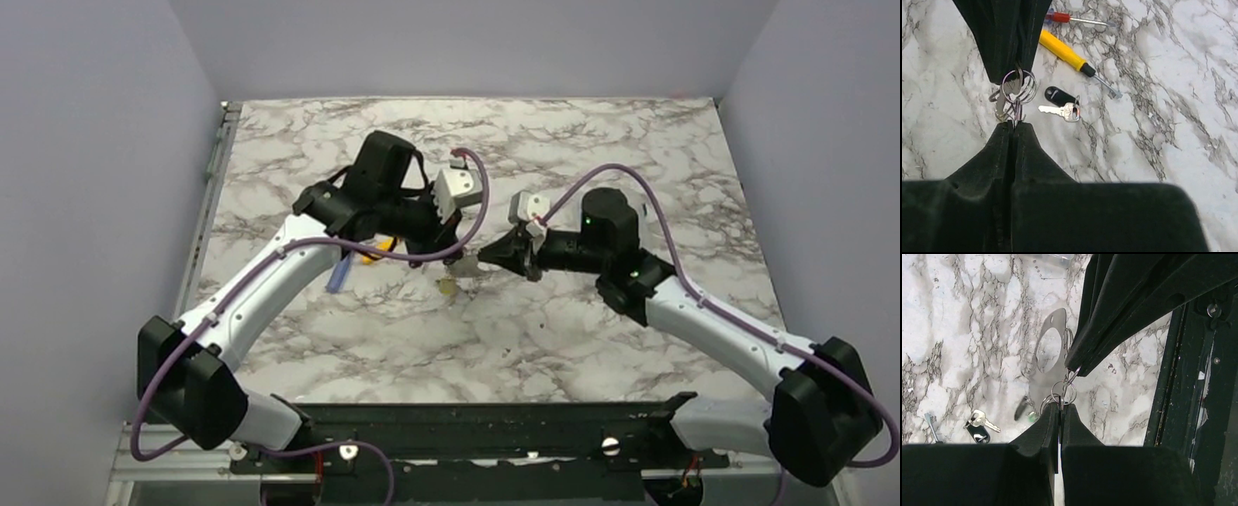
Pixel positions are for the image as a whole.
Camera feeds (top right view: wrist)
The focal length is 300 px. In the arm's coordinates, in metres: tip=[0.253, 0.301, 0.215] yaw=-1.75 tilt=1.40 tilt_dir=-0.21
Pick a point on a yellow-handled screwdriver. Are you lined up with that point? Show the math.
Yellow-handled screwdriver: pixel (1066, 53)
Going straight down, the gripper lands at: (992, 202)
Gap right in the image ≈ 0.090 m
Gap up in the image ≈ 0.197 m
Image right, in the arm's axes = (cos(yaw), sin(yaw)) = (cos(-1.75), sin(-1.75)) = (-0.178, -0.984)
Image up, in the arm's axes = (-sin(yaw), cos(yaw)) = (0.984, -0.178)
Move = gap right × image right + gap up × image up = 0.090 × (-0.178, -0.984) + 0.197 × (0.984, -0.178) = (0.178, -0.124) m
Goal = tip + move = (0.253, 0.301) + (0.178, -0.124) = (0.431, 0.177) m
Length of the move = √(0.178² + (-0.124)²) = 0.217 m
Lined up (within 0.02 m)? 0.217 ≥ 0.02, so no
